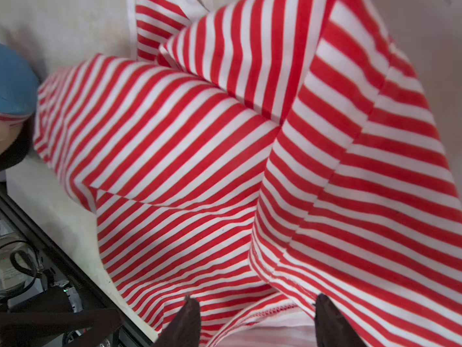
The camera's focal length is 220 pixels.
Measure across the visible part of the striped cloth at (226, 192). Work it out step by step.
Actual size ≈ 25.0 cm
Edges: (68, 192), (456, 192)
Size in pixels = 456 − 68 = 388 px
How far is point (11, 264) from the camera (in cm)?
37.3
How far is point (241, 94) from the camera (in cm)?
11.5
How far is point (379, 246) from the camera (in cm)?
11.5
